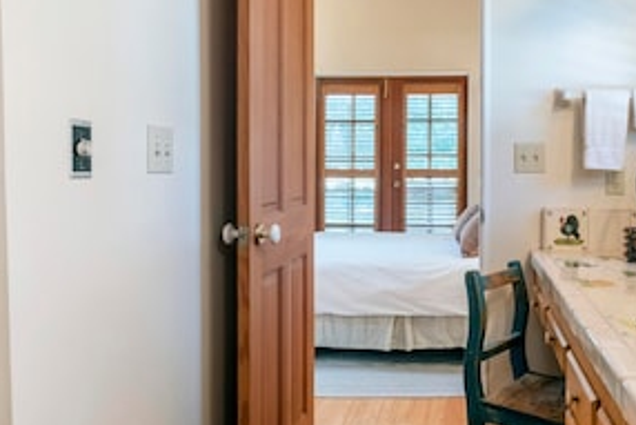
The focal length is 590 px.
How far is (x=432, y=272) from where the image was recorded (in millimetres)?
3302

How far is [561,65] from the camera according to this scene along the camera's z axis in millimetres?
2052

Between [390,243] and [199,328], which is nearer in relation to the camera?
[199,328]

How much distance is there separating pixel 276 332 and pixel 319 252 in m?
1.93

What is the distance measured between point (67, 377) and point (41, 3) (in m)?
0.66

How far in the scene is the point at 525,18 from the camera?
2.06 meters

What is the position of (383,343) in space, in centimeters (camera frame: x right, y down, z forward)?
(40, 74, 337)

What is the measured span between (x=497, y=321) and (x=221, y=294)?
1055mm

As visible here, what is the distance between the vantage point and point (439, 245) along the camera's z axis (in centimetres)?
399

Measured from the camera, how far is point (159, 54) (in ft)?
4.82

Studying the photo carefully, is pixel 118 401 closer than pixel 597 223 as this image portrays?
Yes

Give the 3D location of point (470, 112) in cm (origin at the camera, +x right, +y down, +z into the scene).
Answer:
(148, -96, 545)

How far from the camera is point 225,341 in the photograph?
190 cm

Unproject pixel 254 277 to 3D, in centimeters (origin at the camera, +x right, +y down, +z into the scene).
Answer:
(-16, 17, 168)

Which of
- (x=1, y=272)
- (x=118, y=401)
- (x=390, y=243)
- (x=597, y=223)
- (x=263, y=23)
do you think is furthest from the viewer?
(x=390, y=243)

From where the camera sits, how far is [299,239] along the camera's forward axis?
211 cm

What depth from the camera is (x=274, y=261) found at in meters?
1.85

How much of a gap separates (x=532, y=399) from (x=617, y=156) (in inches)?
35.4

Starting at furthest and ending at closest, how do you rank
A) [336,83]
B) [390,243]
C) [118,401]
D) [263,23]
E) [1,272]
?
[336,83] > [390,243] > [263,23] > [118,401] > [1,272]

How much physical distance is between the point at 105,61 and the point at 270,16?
625 millimetres

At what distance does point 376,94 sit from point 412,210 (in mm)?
1169

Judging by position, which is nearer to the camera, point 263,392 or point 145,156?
point 145,156

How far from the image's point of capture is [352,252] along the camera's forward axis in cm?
377
